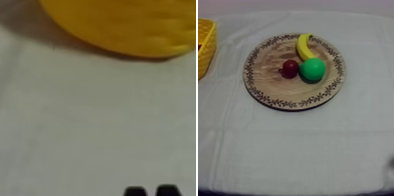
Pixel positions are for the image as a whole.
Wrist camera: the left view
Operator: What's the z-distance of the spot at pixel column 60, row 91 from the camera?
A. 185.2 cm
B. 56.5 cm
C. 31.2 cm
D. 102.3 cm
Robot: C
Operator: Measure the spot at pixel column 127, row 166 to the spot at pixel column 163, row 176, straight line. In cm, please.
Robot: 2.5 cm
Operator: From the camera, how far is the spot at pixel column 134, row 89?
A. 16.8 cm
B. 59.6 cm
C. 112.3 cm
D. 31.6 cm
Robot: D
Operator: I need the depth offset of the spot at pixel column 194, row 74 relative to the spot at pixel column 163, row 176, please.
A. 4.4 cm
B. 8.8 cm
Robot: A
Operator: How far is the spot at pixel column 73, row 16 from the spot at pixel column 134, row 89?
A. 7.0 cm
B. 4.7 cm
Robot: A
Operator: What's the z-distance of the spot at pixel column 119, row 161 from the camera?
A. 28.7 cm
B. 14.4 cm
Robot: A
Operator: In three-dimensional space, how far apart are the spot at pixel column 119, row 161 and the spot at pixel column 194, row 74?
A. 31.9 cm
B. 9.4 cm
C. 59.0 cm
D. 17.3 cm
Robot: B
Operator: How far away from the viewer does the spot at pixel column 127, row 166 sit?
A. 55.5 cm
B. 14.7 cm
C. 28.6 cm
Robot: C
